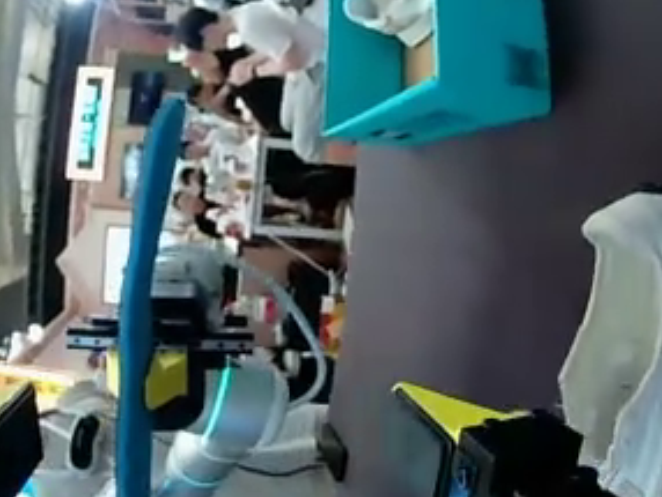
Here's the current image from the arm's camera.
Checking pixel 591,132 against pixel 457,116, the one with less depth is pixel 591,132.
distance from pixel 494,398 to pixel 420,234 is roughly 29.1 centimeters
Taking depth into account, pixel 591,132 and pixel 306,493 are 95.7 centimeters apart.
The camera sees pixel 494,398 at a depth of 51.4 centimeters.
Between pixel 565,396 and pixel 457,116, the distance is 33.8 centimeters.
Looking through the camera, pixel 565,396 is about 27.9 centimeters away.
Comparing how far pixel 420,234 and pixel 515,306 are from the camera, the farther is pixel 420,234.
